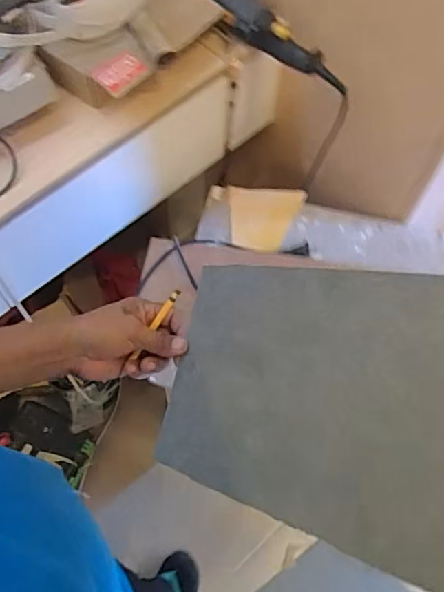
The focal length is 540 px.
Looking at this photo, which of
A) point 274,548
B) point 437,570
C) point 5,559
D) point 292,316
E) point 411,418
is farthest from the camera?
point 274,548

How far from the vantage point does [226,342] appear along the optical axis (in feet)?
1.717

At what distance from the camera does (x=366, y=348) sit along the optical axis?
1.403ft

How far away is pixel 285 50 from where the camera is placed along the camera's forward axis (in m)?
0.933

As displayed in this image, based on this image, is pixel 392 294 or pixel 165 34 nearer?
pixel 392 294

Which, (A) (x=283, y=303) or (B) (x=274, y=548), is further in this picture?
(B) (x=274, y=548)

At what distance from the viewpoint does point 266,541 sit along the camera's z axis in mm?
1309

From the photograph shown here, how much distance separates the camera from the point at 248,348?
1.648 feet

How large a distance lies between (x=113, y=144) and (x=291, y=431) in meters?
0.613

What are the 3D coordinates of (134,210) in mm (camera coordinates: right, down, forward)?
(-171, -162, 1036)

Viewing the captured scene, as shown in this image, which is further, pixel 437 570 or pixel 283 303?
pixel 283 303

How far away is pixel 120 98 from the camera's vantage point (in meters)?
0.897

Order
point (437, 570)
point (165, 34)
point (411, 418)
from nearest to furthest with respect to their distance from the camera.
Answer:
point (437, 570)
point (411, 418)
point (165, 34)

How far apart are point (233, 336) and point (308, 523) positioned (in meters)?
0.180

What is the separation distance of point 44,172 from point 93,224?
0.519ft

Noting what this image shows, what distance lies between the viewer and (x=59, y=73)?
86.4 cm

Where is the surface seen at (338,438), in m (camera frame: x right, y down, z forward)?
(0.087, 0.110, 0.416)

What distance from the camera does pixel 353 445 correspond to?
408mm

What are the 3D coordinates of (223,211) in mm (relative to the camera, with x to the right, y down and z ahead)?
(-1, -168, 1111)

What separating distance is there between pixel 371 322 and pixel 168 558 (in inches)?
43.16

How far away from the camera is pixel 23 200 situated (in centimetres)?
82.6

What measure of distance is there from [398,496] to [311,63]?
0.734m

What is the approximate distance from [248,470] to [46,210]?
0.590 m
